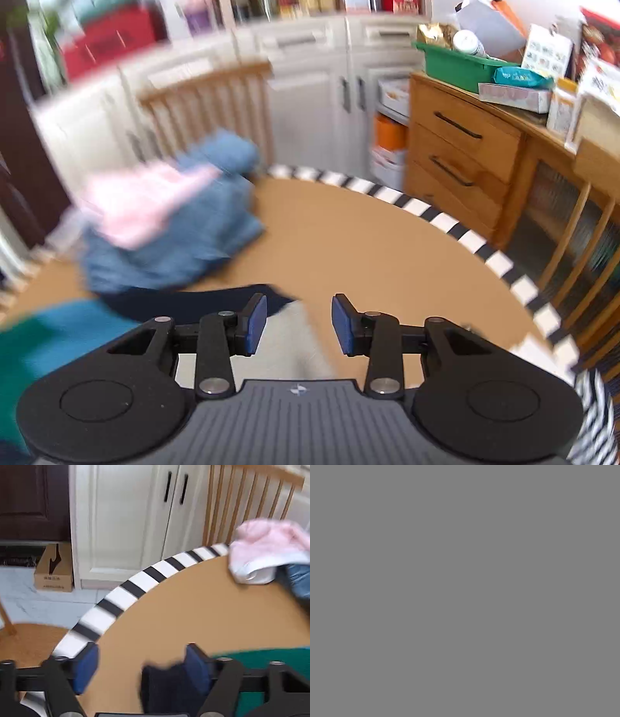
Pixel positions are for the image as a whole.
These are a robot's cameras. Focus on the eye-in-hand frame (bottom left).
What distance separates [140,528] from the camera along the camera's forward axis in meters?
1.137

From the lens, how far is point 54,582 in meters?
1.277

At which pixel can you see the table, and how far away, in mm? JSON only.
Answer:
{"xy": [205, 604], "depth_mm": 278}

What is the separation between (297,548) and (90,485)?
0.916 metres

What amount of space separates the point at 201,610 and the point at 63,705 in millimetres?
221

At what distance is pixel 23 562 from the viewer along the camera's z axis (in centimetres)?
140.4

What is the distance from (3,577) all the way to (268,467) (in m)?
1.554

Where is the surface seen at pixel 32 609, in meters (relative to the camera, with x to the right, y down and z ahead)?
(-0.649, 0.099, 1.162)

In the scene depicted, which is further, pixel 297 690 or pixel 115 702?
pixel 115 702

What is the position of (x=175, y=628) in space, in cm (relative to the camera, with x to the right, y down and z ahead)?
(2.1, 3.9, 24.5)

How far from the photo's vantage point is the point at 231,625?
261 millimetres

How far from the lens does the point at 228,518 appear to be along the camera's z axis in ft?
3.341

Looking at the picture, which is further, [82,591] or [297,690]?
[82,591]

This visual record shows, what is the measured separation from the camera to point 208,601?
283 mm

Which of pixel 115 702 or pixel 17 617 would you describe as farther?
pixel 17 617

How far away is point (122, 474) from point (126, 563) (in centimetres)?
48.2

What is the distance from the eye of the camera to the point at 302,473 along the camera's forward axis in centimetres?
94.5

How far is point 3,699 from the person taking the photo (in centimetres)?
5.9
